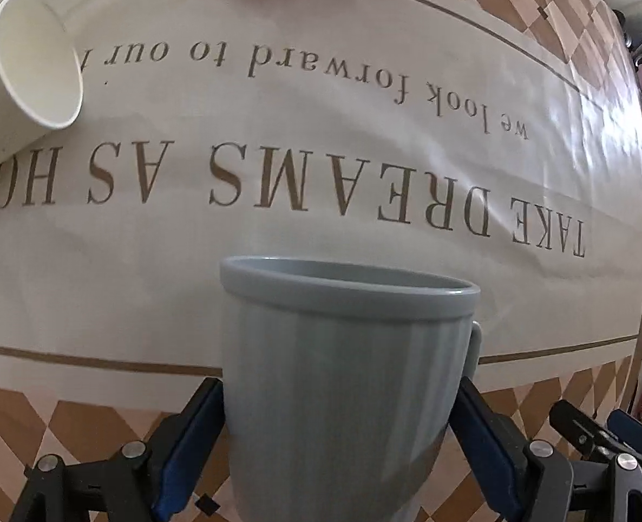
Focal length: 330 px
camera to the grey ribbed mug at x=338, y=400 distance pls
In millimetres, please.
73 mm.
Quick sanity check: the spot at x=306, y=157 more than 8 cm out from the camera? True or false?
True.
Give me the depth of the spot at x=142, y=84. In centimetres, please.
12.6 cm.
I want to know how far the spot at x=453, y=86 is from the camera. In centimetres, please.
16.5 cm.
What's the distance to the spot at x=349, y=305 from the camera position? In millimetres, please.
70 mm.
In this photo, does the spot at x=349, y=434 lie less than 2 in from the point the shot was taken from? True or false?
False.
